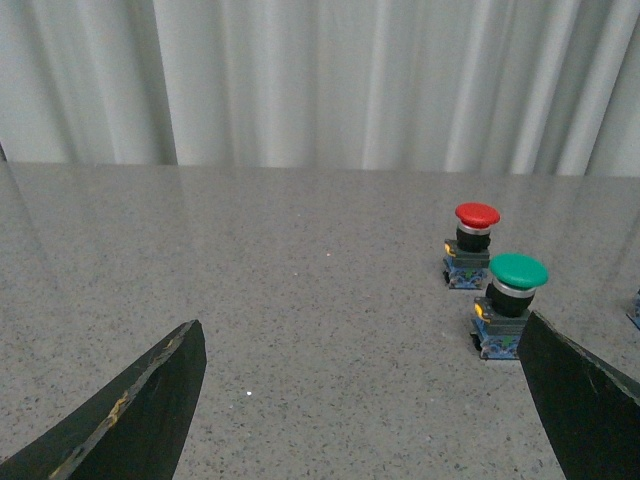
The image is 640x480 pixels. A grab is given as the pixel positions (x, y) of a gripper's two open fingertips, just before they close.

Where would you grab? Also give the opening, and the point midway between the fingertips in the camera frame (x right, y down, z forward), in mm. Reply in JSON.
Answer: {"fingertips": [[467, 289], [553, 315]], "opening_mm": 60, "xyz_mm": [138, 41, 291]}

